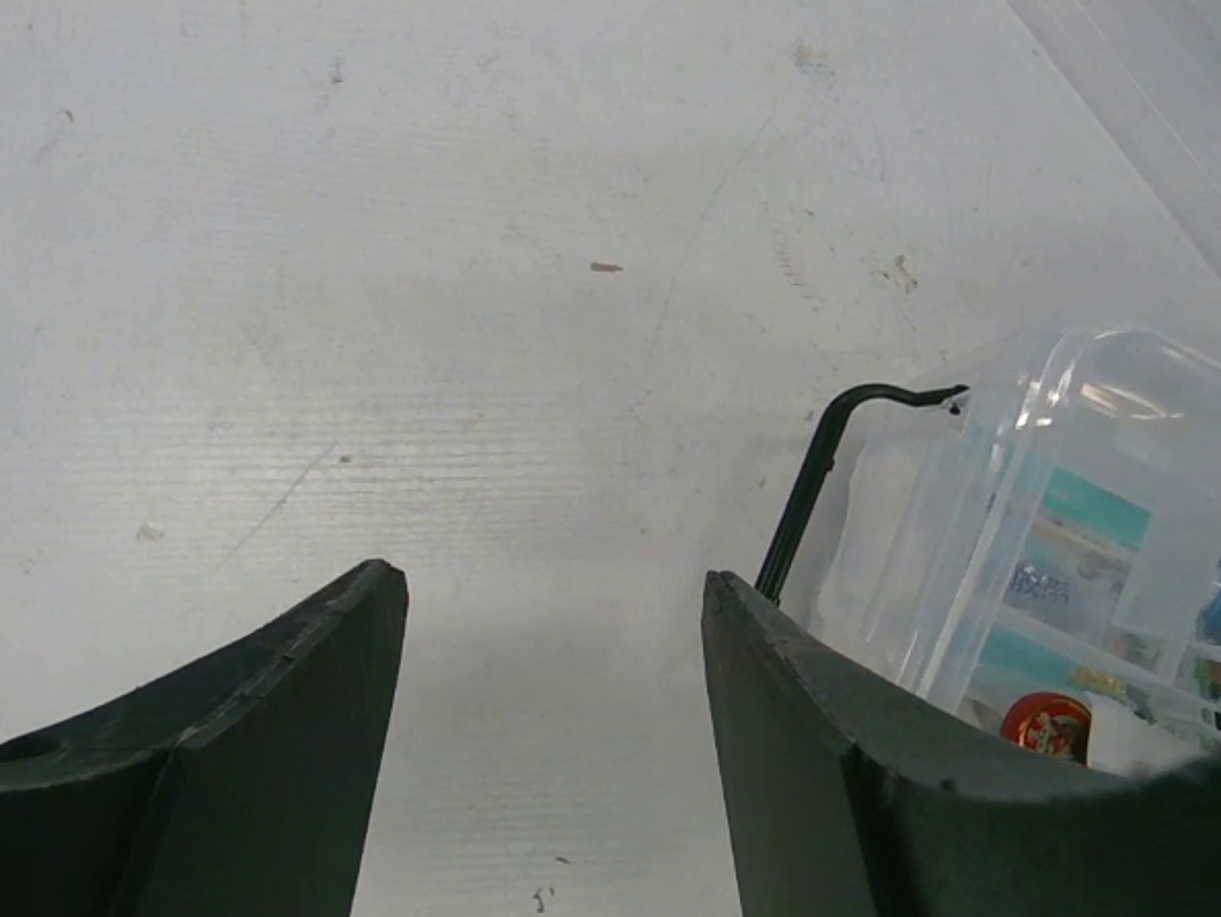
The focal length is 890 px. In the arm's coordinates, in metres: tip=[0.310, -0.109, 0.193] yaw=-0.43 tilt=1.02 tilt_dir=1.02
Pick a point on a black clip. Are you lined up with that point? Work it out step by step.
Black clip: pixel (821, 473)
Spot straight below the gripper: (472, 589)
Offset right in the image ~ 0.137 m
Offset up in the image ~ 0.046 m
Image right, in the arm's axes = (cos(yaw), sin(yaw)) = (cos(-0.43), sin(-0.43)) = (0.909, -0.417)
Image up, in the arm's axes = (-sin(yaw), cos(yaw)) = (0.417, 0.909)
Move = offset right * image right + offset up * image up = 0.137 * (0.909, -0.417) + 0.046 * (0.417, 0.909) = (0.144, -0.015) m
New position = tip + move = (0.310, -0.109) + (0.144, -0.015) = (0.454, -0.124) m
Distance to move = sqrt(0.144**2 + (-0.015)**2) = 0.145 m
Lined up (within 0.02 m)? 0.145 >= 0.02, so no
